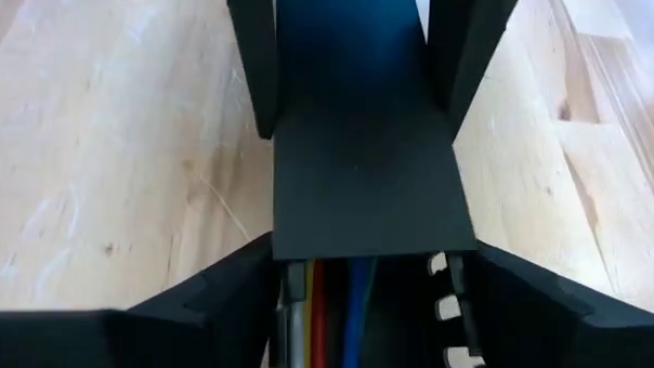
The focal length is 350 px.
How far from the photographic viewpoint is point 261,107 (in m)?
0.104

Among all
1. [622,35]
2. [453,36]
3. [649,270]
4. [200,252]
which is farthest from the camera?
[622,35]

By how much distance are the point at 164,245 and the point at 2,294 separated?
48mm

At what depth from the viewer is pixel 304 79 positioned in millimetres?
112

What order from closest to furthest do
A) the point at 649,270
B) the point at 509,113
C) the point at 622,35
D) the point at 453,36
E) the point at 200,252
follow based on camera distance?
the point at 453,36 < the point at 200,252 < the point at 649,270 < the point at 509,113 < the point at 622,35

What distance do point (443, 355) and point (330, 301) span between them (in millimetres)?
39

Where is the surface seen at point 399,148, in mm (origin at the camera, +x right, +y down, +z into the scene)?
(21, -10, 100)

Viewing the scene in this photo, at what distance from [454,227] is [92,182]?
130mm

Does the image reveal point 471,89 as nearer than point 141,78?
Yes

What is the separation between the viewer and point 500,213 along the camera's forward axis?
0.514 feet

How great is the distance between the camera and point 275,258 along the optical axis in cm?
8.6

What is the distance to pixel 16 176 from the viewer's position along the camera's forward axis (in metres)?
0.130

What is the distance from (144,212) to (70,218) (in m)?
0.024

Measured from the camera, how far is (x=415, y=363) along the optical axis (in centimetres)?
11.4

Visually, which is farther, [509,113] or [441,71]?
[509,113]

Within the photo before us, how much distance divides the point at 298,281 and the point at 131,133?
106 mm

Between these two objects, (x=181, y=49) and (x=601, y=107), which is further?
(x=601, y=107)

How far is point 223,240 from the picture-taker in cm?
13.0

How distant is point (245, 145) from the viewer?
0.504 feet

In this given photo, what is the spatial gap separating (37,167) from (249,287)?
11.2 centimetres

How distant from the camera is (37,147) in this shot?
137mm

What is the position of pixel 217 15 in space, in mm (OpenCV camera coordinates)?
(-61, -93, 194)

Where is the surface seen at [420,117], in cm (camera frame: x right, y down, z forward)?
(2.8, -2.0, 10.5)
